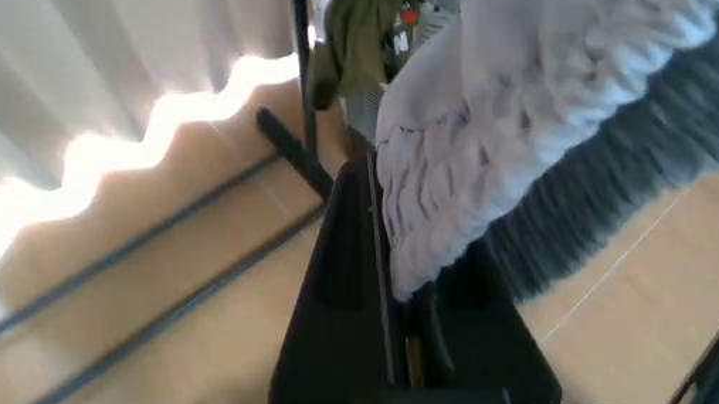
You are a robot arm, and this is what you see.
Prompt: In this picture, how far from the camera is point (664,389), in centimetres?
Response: 75.3

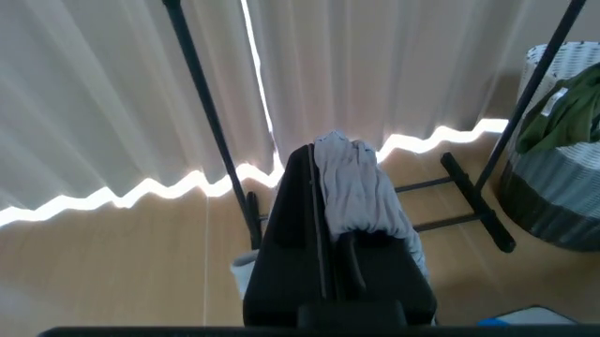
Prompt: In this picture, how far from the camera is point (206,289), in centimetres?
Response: 94.0

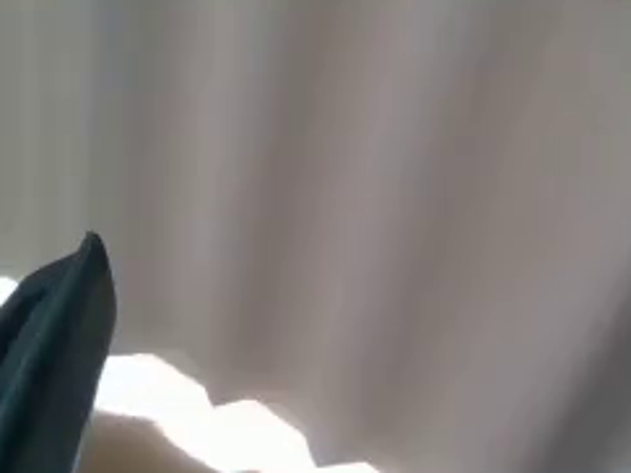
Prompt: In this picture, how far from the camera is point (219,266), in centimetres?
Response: 101.8

